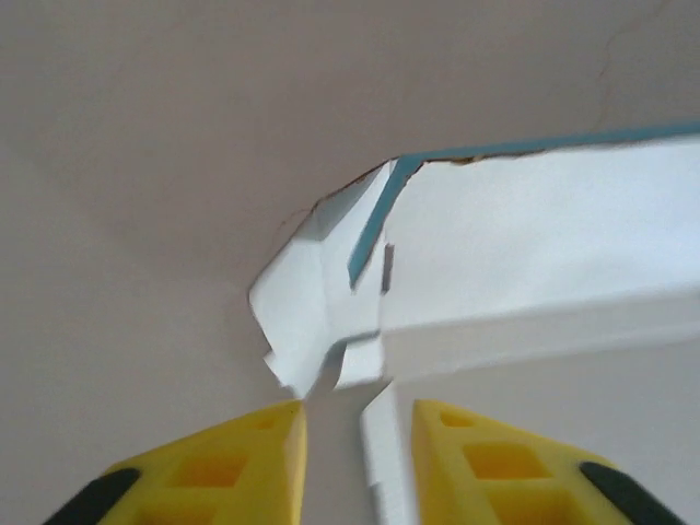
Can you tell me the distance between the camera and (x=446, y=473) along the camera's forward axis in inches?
2.43

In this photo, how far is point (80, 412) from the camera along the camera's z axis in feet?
0.74

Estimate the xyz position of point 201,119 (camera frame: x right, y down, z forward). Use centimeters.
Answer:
(-8.9, -8.5, 25.6)

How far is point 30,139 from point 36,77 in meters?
0.04

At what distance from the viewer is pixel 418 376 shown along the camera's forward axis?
0.763ft

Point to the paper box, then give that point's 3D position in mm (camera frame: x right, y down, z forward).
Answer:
[525, 241], at (97, -11, 237)

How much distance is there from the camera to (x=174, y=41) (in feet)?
0.87

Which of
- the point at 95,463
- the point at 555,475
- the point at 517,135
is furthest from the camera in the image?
the point at 517,135

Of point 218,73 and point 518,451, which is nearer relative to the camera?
point 518,451

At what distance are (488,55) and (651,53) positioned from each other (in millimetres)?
104

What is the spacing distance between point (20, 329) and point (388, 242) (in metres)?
0.21

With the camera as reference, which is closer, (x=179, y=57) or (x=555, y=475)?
(x=555, y=475)

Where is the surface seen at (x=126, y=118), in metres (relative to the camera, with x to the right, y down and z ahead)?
(-0.134, -0.086, 0.255)

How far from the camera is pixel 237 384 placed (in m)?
0.23

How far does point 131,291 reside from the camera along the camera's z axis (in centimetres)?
23.7

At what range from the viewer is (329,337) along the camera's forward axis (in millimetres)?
234

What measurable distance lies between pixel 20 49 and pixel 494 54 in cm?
29.3

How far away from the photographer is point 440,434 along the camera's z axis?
7.3 cm
